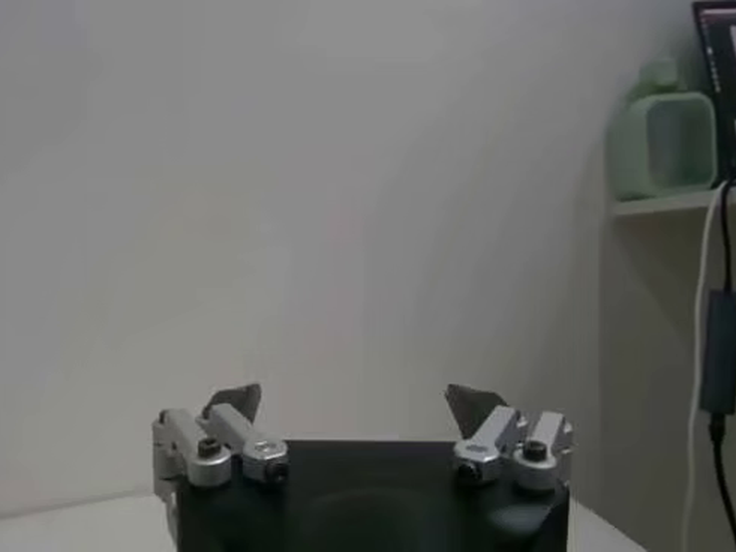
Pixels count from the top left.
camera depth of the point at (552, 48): 66 centimetres.
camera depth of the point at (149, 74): 53 centimetres.
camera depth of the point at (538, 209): 66 centimetres.
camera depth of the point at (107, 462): 53 centimetres.
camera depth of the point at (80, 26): 51 centimetres.
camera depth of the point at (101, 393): 53 centimetres.
